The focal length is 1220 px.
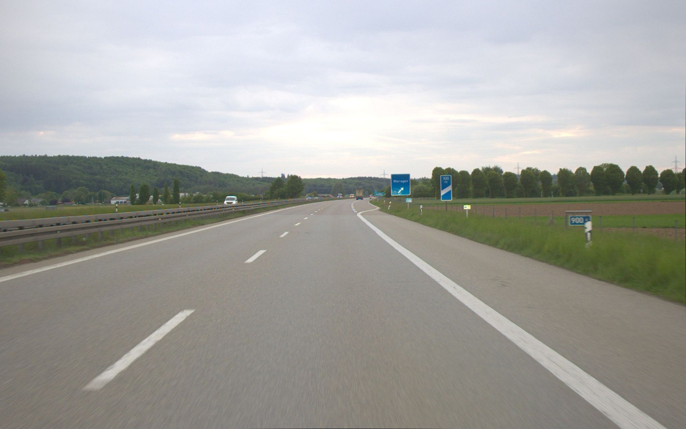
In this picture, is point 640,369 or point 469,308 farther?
point 469,308

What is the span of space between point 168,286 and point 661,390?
1112cm

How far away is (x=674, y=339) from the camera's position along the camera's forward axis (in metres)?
12.9

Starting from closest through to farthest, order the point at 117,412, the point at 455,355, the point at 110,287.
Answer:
the point at 117,412 → the point at 455,355 → the point at 110,287

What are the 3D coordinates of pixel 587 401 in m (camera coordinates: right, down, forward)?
(1.81, 1.39, 8.98)

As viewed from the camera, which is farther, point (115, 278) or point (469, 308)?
point (115, 278)

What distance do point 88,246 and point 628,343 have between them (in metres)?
21.7

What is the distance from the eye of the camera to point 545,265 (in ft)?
86.5

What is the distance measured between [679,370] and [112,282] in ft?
38.1

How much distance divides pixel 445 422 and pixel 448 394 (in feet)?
3.86

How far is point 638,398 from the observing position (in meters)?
9.21

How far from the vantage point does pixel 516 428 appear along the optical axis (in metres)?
7.97

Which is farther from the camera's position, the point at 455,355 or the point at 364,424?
the point at 455,355

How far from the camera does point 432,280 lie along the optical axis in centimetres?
2152

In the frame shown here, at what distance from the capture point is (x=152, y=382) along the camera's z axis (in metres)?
9.71

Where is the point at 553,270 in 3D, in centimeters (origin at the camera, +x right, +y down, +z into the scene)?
(431, 120, 2479)

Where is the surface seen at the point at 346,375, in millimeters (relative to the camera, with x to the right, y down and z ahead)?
(49, 1369, 10210)

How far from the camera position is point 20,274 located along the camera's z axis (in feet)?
72.5

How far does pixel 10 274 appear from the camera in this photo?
21.9 metres

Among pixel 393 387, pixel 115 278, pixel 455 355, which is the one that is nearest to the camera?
pixel 393 387

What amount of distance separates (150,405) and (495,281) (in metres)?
13.1

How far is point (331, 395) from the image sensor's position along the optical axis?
30.1ft

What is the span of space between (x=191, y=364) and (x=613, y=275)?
13486mm
